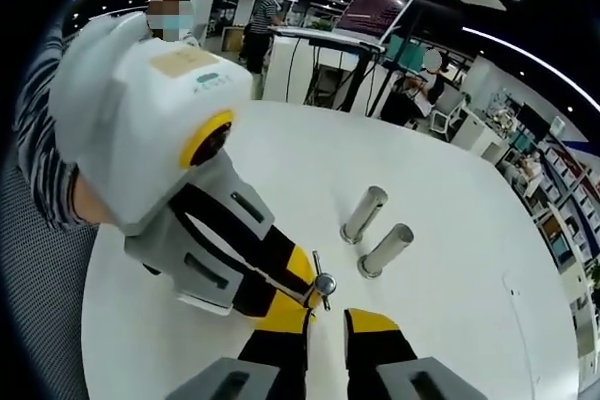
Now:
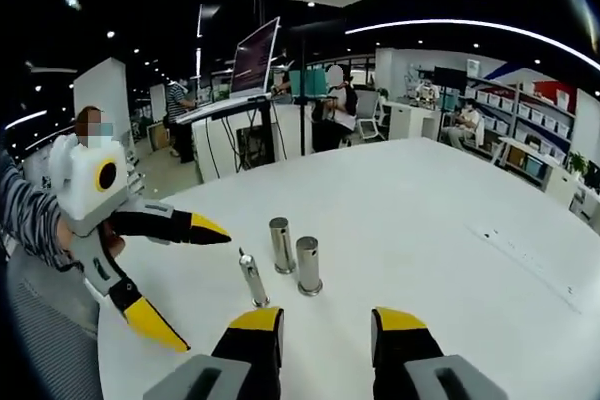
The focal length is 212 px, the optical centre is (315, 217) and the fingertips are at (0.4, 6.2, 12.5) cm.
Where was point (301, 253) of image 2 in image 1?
[393, 239]
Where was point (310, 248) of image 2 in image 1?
[405, 240]
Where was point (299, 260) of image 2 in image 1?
[383, 243]
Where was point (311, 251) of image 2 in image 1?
[404, 243]
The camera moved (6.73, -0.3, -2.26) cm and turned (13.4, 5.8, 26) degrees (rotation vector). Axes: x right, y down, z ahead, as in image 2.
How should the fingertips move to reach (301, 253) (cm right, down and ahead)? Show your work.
Match in image 1: (393, 239)
Lens distortion: small
With the camera's turn undone = (393, 239) rotated by (-13.4, -5.8, -26) degrees = (385, 255)
Shift in x = 385 - 301 = 84 px
Pixels from centre = 385 - 315 = 70 px
Depth = (focal length · move right - pixels from centre · move ahead) / shift = (212 · 6.73 - 70 · (-2.26)) / 84 = (1426.76 - (-158.2)) / 84 = 1584.96 / 84 = 18.9 cm
Right of the camera = (x - centre x) · depth / focal length = (301 - 315) · 18.9 / 212 = -1.2 cm
Down from the camera = (y - centre y) · depth / focal length = (253 - 217) · 18.9 / 212 = 3.2 cm
Offset = (right, down, depth) - fingertips = (-1.2, 3.2, 18.9) - (0.4, 6.2, 12.5) = (-1.6, -3.0, 6.4) cm
Between the fingers? no
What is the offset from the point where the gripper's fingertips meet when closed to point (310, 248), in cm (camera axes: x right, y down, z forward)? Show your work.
Match in image 1: (405, 240)
Lens distortion: small
With the camera's turn undone = (405, 240) rotated by (-13.4, -5.8, -26) degrees = (395, 251)
Shift in x = 395 - 310 = 85 px
Pixels from centre = 395 - 315 = 80 px
Depth = (focal length · move right - pixels from centre · move ahead) / shift = (212 · 6.73 - 80 · (-2.26)) / 85 = (1426.76 - (-180.8)) / 85 = 1607.56 / 85 = 18.9 cm
Right of the camera = (x - centre x) · depth / focal length = (310 - 315) · 18.9 / 212 = -0.4 cm
Down from the camera = (y - centre y) · depth / focal length = (248 - 217) · 18.9 / 212 = 2.8 cm
Offset = (right, down, depth) - fingertips = (-0.4, 2.8, 18.9) - (0.4, 6.2, 12.5) = (-0.8, -3.4, 6.4) cm
Between the fingers? no
